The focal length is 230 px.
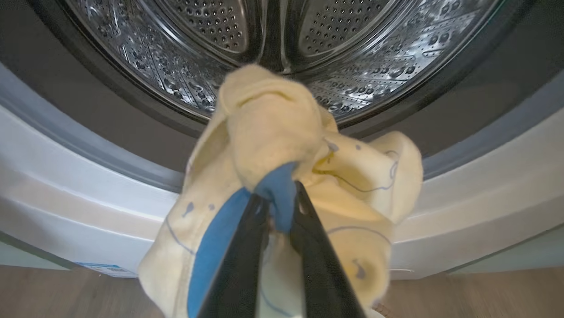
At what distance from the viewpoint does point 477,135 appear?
13.0 centimetres

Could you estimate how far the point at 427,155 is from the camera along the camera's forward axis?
15.1 centimetres

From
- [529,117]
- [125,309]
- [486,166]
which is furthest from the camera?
[125,309]

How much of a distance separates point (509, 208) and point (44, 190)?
0.38 meters

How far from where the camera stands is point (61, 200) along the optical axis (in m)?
0.18

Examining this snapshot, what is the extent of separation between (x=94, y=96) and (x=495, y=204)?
30.8 centimetres

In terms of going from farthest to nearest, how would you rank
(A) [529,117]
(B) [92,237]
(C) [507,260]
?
(C) [507,260] > (B) [92,237] > (A) [529,117]

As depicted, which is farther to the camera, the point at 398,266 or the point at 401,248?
the point at 398,266

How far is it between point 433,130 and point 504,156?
0.04m

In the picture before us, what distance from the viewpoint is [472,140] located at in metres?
0.13

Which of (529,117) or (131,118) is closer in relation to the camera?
(529,117)

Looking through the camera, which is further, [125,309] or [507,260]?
[125,309]

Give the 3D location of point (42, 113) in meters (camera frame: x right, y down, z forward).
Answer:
(-0.130, -0.024, 0.115)

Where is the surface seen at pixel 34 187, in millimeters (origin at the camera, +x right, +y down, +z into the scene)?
(-198, 23, 170)

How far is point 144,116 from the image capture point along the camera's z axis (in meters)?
0.17

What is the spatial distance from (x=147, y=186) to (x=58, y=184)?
0.07m

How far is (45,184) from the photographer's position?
17.2 centimetres

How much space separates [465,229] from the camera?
201 millimetres

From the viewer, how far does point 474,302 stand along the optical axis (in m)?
0.46

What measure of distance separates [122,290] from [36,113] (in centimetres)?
45.3

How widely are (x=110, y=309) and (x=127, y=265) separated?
0.505 feet

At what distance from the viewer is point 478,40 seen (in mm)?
158

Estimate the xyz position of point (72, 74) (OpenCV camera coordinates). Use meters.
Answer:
(-0.131, -0.053, 0.134)
